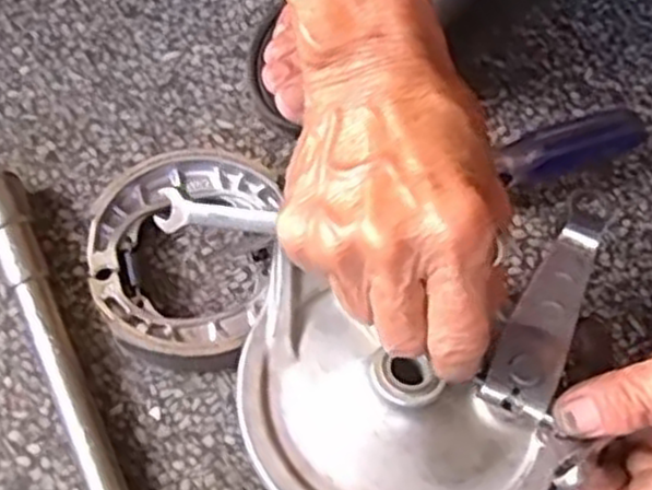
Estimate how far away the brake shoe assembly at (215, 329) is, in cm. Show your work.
Edges: (192, 149), (192, 367)
Physical size ≈ 10.3 cm
Size in the image = 367 − 149 = 218 px
Focal length ≈ 830 px
Distance from the camera = focal length × physical size ÷ size in the image = 830 × 10.3 ÷ 218 = 39.2 cm
